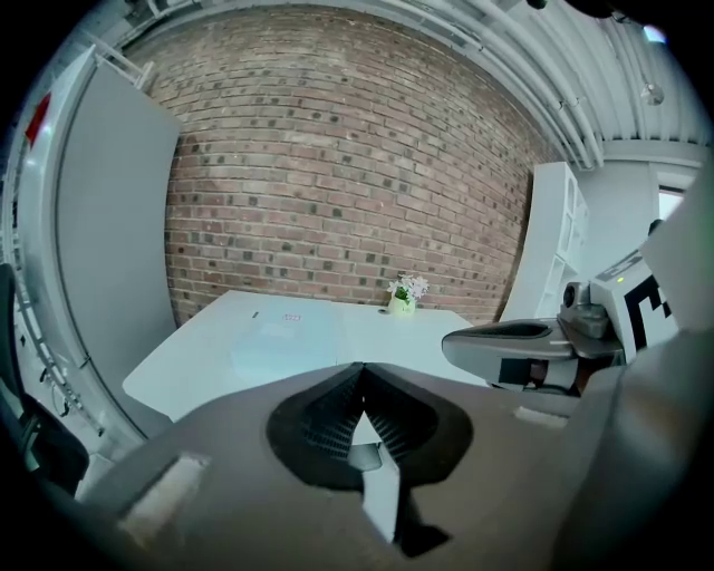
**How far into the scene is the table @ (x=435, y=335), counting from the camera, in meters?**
0.629 m.

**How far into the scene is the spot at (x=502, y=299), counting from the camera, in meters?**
1.098 m.

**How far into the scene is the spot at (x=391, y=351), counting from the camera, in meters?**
0.497 m.

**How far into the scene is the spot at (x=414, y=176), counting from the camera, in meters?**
0.696 m.

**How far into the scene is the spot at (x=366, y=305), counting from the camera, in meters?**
0.808 m.

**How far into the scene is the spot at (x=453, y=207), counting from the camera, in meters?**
0.784 m.

